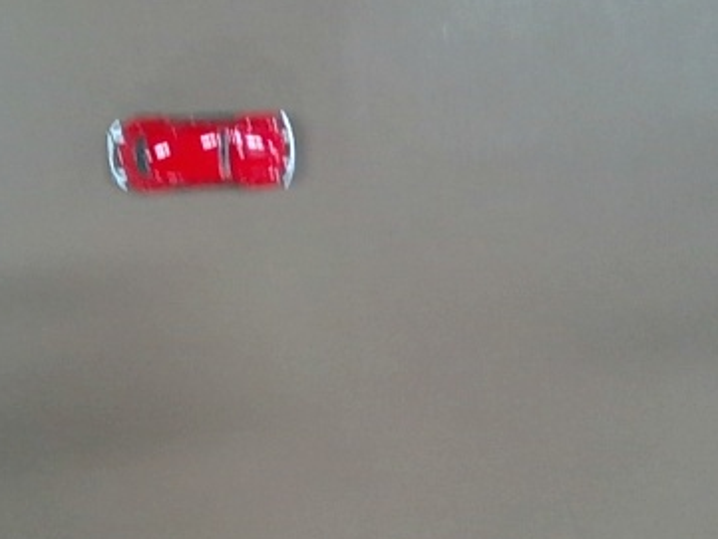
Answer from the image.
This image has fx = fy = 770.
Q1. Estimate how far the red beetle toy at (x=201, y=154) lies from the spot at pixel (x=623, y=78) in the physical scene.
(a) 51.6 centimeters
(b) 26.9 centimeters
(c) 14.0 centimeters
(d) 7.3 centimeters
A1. b

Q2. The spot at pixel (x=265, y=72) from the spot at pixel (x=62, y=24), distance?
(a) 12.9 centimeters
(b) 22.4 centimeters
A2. a

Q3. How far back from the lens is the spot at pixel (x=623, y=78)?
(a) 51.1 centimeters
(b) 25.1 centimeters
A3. a

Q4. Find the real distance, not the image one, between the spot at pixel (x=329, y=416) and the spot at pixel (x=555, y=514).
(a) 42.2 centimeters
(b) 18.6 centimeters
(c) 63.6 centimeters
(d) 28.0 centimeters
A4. b

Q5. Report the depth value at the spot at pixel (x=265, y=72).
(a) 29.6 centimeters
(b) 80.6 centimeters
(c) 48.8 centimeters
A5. c

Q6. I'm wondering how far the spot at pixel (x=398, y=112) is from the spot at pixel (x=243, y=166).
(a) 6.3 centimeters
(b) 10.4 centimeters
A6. b

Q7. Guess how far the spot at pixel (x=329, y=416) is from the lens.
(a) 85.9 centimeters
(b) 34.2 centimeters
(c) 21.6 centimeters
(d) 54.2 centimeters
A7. d

